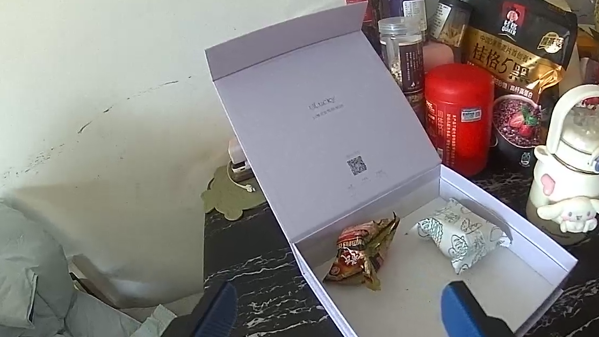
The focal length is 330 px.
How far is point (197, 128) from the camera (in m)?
0.55
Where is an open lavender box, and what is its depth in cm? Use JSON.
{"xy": [539, 241], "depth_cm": 31.6}
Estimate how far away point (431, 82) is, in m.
0.42
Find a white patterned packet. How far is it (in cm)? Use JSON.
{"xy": [463, 238], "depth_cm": 33.0}
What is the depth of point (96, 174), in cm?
53.3
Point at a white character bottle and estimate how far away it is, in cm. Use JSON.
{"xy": [574, 166], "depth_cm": 28.3}
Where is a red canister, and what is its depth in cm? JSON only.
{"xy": [458, 117], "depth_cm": 41.6}
